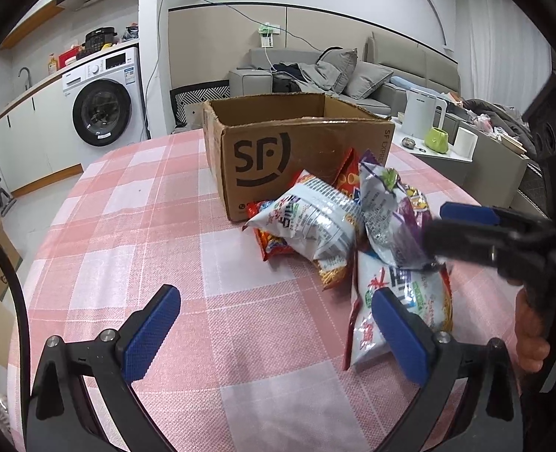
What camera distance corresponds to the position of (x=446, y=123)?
1086 millimetres

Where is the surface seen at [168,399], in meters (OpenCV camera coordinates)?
(-0.084, 0.134, 0.121)

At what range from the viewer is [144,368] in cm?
6.4

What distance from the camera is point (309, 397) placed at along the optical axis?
5.25 inches

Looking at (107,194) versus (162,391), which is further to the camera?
(107,194)

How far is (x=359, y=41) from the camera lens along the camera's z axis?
1.849 m

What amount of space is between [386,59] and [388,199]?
2.903m

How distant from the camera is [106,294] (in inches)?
7.29

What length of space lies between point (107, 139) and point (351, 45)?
105.75 inches

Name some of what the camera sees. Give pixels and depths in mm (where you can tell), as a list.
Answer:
- kettle (424,116): 912 mm
- washing machine (103,110): 1334 mm
- open brown SF cardboard box (300,162): 255 mm
- purple candy bag (389,218)
- sofa (367,103): 1697 mm
- white bag (423,285): 144 mm

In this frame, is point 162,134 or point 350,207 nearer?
point 350,207

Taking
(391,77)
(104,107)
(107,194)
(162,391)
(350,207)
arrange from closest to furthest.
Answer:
(162,391) → (350,207) → (107,194) → (104,107) → (391,77)

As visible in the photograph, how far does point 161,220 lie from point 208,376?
216 millimetres

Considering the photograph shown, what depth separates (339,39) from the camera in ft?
5.954

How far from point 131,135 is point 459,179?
241.1cm

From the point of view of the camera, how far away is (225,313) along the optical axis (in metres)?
0.189

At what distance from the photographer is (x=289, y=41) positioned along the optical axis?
1.777m

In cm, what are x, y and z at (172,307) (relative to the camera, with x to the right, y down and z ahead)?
(-5.2, 4.0, 9.8)
